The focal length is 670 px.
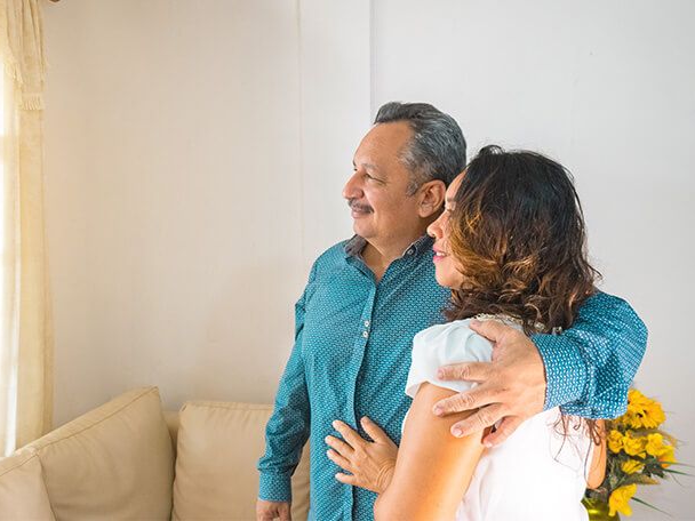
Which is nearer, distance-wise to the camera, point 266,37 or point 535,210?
point 535,210

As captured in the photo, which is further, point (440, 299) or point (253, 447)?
point (253, 447)

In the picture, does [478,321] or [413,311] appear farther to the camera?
[413,311]

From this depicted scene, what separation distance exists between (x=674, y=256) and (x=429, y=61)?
1025 millimetres

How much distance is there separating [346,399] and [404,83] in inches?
46.3

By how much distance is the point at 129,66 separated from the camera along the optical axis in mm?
2454

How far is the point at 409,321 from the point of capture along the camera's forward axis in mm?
1532

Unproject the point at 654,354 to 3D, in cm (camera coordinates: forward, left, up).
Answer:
(218, -100, -31)

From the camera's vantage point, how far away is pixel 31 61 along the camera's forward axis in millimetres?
2084

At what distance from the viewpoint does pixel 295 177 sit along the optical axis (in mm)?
2370

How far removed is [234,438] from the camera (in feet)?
7.22

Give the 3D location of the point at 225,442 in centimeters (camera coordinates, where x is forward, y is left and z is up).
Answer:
(220, 40, -59)

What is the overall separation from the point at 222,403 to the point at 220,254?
0.53 metres

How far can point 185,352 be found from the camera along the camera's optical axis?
2.52 meters

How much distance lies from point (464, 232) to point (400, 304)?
1.62ft

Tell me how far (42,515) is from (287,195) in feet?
4.04

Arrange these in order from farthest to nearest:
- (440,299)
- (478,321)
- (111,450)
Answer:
(111,450) > (440,299) > (478,321)

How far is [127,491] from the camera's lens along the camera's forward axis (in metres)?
2.09

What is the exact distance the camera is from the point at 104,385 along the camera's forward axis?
2.56 metres

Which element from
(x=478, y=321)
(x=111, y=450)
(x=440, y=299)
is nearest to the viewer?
(x=478, y=321)

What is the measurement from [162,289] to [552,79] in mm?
1557

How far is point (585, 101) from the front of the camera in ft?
7.11

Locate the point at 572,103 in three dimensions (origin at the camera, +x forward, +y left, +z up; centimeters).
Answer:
(217, -73, 51)
